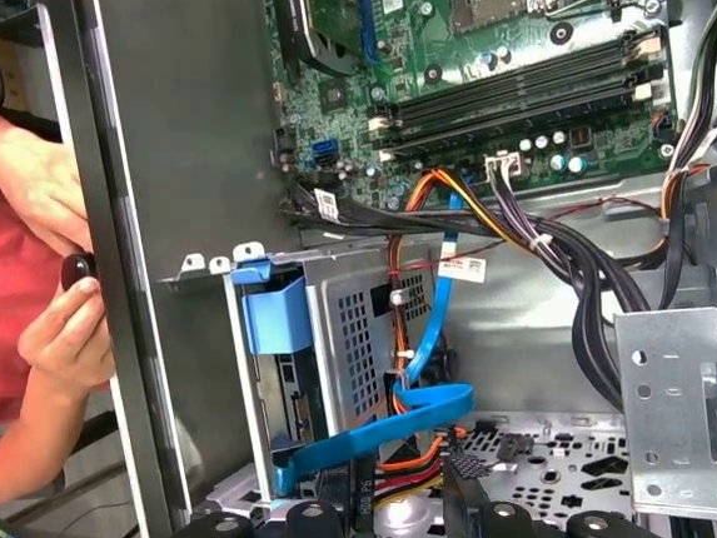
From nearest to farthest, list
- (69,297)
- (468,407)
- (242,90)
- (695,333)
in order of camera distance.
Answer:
(695,333) < (468,407) < (242,90) < (69,297)

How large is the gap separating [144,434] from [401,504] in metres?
0.13

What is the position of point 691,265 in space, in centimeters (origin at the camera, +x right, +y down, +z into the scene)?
(14.2, -0.1, 20.8)

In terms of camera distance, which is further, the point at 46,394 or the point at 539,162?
the point at 46,394

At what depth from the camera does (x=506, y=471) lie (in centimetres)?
26.5

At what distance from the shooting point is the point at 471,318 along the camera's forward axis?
331 millimetres

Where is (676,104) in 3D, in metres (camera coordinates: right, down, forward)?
(0.162, -0.084, 0.250)

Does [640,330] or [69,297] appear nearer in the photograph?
[640,330]

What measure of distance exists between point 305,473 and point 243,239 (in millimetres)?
196

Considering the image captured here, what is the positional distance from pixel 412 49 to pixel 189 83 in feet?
0.45

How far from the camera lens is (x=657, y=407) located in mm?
138

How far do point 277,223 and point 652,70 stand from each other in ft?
0.78

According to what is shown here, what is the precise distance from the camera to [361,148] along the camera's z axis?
0.34 metres

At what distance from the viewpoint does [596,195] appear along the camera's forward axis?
0.28 m

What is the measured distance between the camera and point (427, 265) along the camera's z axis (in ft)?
1.01

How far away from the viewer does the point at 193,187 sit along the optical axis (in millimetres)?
274

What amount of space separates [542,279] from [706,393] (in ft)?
0.58

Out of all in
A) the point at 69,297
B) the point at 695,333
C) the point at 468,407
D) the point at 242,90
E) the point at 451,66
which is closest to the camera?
the point at 695,333

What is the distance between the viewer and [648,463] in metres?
0.14

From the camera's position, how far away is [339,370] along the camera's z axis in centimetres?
22.4

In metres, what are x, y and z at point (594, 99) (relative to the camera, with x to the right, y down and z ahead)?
(0.120, -0.086, 0.251)

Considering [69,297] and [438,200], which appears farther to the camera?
[69,297]

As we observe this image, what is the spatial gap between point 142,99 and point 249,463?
8.03 inches
